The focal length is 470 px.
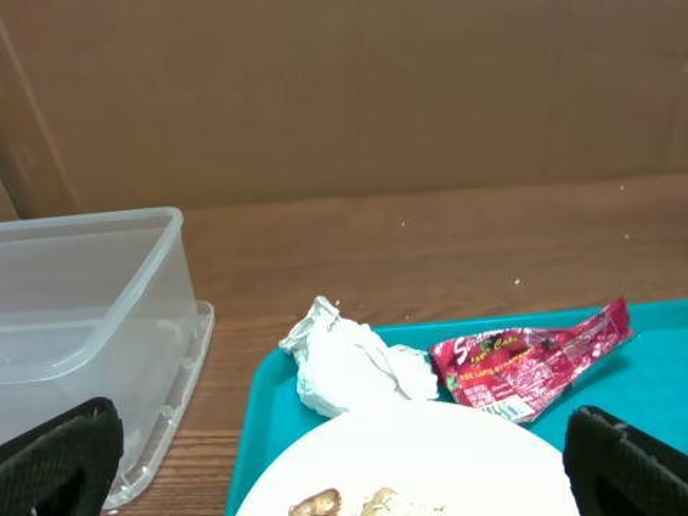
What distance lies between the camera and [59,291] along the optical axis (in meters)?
0.41

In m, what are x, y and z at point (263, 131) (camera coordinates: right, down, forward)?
(-0.102, -0.160, 0.589)

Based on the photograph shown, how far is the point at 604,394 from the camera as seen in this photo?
0.29 meters

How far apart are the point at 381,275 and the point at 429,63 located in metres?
0.26

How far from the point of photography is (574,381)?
0.29 meters

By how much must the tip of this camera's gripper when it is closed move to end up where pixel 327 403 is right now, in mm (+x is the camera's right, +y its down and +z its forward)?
(-9, 55, 189)

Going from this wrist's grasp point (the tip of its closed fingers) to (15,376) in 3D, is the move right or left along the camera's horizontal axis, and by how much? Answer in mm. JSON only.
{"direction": "left", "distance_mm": 153}

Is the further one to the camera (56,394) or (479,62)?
(479,62)

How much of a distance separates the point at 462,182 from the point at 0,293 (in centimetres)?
51.4

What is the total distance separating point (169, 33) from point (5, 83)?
0.764 feet

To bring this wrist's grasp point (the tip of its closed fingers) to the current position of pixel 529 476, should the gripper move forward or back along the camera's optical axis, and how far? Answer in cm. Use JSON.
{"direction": "forward", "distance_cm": 13.9}

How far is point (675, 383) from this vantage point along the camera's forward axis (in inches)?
11.67

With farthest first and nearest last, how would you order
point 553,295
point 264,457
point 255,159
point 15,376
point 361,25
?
point 255,159 > point 361,25 > point 553,295 > point 264,457 > point 15,376

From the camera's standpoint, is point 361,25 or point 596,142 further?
point 596,142

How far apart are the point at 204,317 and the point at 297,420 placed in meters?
0.14

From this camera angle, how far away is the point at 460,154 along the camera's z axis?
1.920ft

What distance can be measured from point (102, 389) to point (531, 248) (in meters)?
0.39

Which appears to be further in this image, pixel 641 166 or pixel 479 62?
pixel 641 166

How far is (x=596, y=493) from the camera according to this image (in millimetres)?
84

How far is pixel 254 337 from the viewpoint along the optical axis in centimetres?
38.8

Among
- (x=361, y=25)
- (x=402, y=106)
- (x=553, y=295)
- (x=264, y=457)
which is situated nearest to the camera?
(x=264, y=457)

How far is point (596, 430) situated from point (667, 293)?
14.50 inches

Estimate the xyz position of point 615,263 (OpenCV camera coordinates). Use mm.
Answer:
(251, 5, 426)

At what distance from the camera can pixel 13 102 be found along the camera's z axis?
59.4 centimetres

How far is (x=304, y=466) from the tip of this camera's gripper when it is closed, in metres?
0.18

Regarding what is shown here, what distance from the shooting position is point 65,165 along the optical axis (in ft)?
2.08

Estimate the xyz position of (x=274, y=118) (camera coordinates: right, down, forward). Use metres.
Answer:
(-0.086, -0.173, 0.579)
